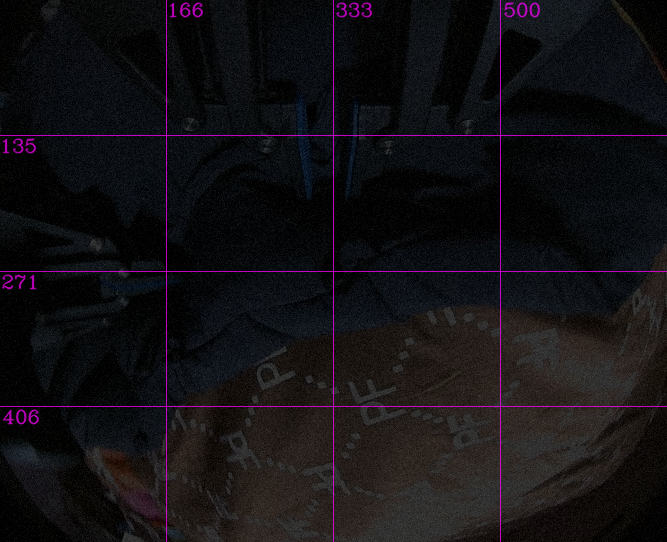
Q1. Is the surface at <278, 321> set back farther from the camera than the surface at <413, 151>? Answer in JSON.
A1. {"answer": true}

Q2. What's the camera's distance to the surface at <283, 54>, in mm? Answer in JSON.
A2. {"answer_mm": 64}

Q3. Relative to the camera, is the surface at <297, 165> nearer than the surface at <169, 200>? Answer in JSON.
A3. {"answer": true}

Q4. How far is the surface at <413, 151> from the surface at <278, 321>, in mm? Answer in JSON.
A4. {"answer_mm": 88}

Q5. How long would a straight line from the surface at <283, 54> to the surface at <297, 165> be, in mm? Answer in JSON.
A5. {"answer_mm": 42}

